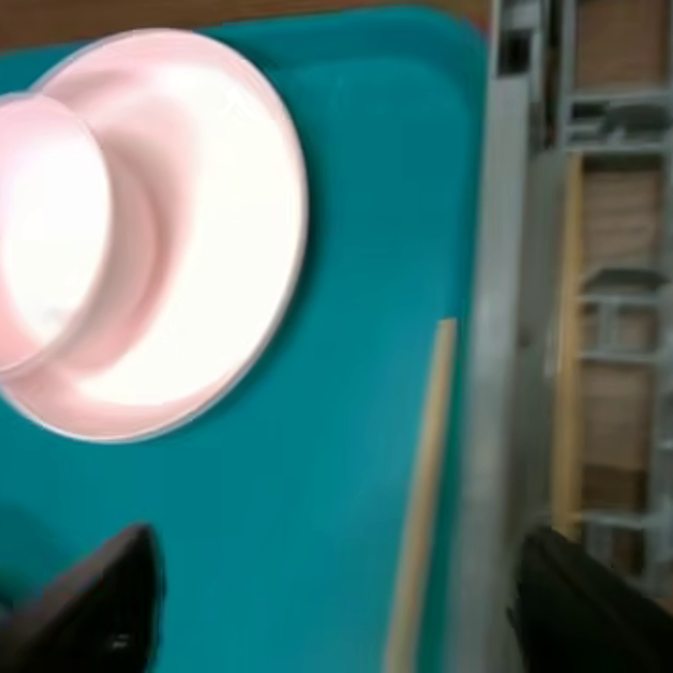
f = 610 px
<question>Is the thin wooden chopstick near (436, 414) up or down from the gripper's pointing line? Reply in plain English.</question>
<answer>Move the gripper down.</answer>
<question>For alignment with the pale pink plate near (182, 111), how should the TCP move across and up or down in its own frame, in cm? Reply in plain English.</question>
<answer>The gripper should go 7.3cm left and 4.9cm up.</answer>
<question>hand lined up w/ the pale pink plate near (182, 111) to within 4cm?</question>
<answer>Nope.</answer>
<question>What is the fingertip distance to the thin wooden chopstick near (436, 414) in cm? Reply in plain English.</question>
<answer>About 13.7cm from the thin wooden chopstick near (436, 414).</answer>
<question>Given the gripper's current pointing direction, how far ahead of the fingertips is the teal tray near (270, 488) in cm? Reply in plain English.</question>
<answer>12.8cm ahead.</answer>
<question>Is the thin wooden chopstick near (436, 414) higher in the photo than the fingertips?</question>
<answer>Yep.</answer>
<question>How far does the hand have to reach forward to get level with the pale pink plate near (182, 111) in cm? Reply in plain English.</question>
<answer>The pale pink plate near (182, 111): 22.3cm.</answer>
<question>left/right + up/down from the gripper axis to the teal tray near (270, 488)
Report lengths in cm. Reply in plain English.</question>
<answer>It's 2.8cm left and 9.0cm down.</answer>
